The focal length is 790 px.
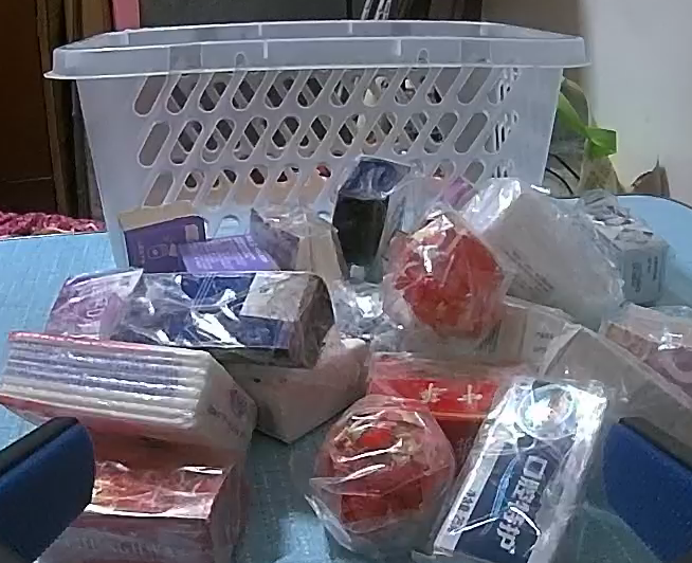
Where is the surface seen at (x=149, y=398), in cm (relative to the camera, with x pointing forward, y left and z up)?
(22.6, 5.8, -3.5)

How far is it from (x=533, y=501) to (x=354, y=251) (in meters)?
0.184

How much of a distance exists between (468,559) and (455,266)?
5.02 inches

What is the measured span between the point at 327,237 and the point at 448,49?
0.370 feet

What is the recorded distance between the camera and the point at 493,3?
1.631 meters

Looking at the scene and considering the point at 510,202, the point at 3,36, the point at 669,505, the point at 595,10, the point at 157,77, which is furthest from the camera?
the point at 3,36

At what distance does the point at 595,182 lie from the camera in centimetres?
109.6

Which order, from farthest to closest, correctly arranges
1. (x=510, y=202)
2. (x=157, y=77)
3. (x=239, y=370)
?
1. (x=157, y=77)
2. (x=510, y=202)
3. (x=239, y=370)

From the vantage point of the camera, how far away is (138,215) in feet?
1.220

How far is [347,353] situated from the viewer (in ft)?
0.937

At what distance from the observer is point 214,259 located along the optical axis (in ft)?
1.124

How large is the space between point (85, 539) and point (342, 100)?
0.253 metres

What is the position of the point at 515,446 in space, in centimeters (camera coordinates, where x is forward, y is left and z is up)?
(20.7, -4.6, -4.5)

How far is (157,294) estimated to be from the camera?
11.61 inches

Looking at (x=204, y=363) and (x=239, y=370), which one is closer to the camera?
(x=204, y=363)

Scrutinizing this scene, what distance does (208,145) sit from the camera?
0.388 m

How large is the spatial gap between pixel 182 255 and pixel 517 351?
154mm

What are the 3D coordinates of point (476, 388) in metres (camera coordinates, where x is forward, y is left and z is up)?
(0.251, -0.042, -0.035)

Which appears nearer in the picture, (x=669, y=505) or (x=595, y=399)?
(x=669, y=505)

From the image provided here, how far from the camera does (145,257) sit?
0.361 m

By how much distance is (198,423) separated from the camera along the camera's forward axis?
0.725 ft

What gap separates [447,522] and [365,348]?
106mm

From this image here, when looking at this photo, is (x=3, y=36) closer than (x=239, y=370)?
No
